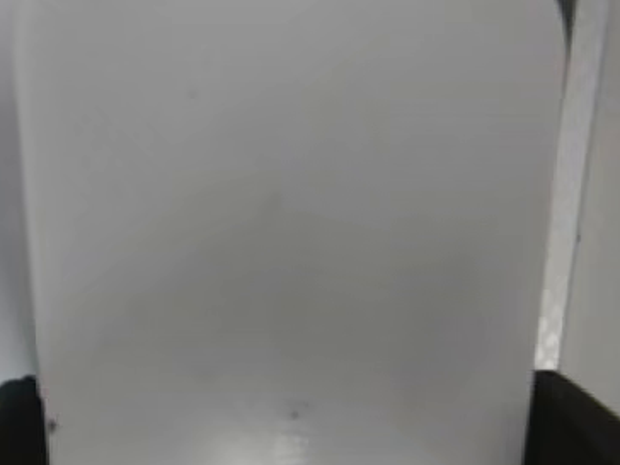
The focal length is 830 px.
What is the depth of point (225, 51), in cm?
9.5
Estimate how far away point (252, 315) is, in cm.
10.4
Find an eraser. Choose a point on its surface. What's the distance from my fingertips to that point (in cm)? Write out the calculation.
Where the fingertips would meet: pixel (276, 434), depth ≈ 12.1 cm
Eraser: pixel (281, 273), depth ≈ 10.2 cm
Forward = object depth - fingertip depth = 10.2 - 12.1 = -1.9 cm
Right of the fingertips ≈ 0.1 cm
Down from the fingertips ≈ -2.4 cm
Total distance = sqrt(forward^2 + right^2 + down^2) = sqrt((-1.9)^2 + 0.1^2 + (-2.4)^2) = 3.1 cm
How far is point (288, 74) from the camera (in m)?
0.10
